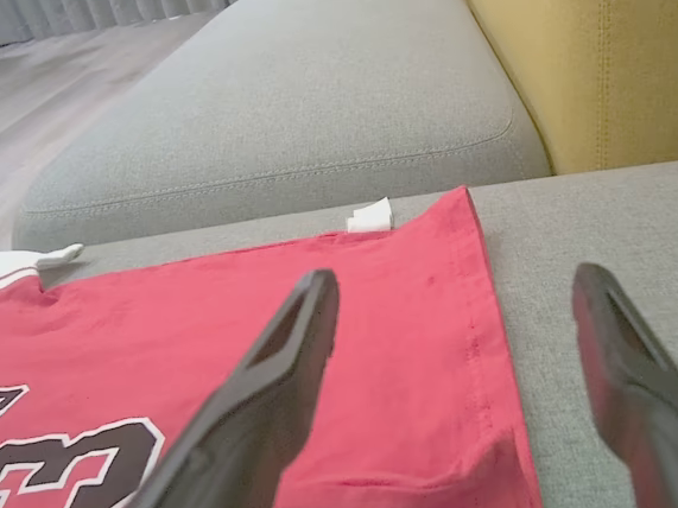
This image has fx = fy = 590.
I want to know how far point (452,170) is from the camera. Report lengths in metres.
0.560 metres.

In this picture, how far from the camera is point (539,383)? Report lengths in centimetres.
22.4 centimetres.

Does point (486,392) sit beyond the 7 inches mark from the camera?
Yep.

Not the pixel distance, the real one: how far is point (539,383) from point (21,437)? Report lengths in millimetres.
220 millimetres.

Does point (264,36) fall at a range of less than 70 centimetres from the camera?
Nope.

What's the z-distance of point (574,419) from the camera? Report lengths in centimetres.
20.7 centimetres.

